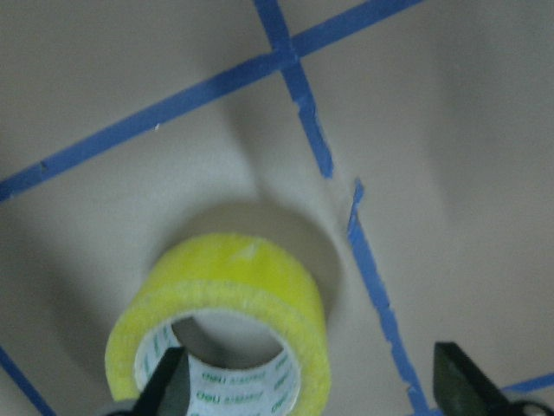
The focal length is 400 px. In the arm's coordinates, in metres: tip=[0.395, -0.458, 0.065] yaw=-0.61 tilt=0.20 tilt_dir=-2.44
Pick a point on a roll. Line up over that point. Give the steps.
Roll: pixel (235, 275)
Spot straight below the gripper: (307, 314)
Gap right in the picture ≈ -0.033 m
Gap up in the picture ≈ 0.019 m
Picture right, in the arm's axes = (cos(yaw), sin(yaw)) = (cos(-0.61), sin(-0.61)) = (0.820, -0.573)
Picture up, in the arm's axes = (-sin(yaw), cos(yaw)) = (0.573, 0.820)
Move = gap right · picture right + gap up · picture up = -0.033 · (0.820, -0.573) + 0.019 · (0.573, 0.820) = (-0.016, 0.034) m
New position = tip + move = (0.395, -0.458) + (-0.016, 0.034) = (0.379, -0.424) m
Distance to move = √((-0.016)² + 0.034²) = 0.038 m
Already lined up (within 0.02 m)? 0.038 ≥ 0.02, so no
